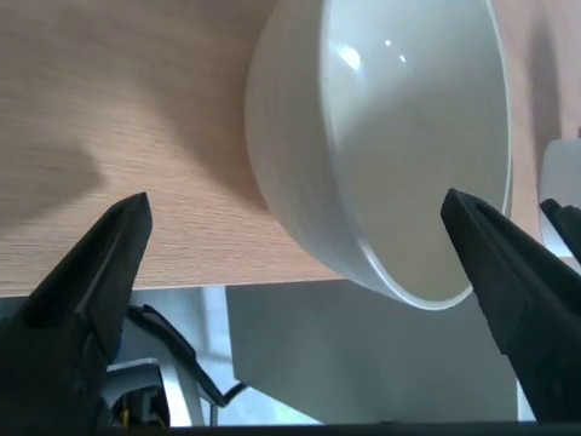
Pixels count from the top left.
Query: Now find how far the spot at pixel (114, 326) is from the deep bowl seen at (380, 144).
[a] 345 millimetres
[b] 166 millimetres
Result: [b]
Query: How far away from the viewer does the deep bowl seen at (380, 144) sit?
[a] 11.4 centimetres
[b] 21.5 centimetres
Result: [b]
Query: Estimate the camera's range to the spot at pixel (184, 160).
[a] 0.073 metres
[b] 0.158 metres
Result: [b]
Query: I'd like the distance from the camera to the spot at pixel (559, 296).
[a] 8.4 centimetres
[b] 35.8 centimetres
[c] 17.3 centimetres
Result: [a]
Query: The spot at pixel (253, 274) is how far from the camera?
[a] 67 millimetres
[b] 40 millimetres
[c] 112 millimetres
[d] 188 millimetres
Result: [d]
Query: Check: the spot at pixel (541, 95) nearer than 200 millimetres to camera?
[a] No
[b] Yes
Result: [a]
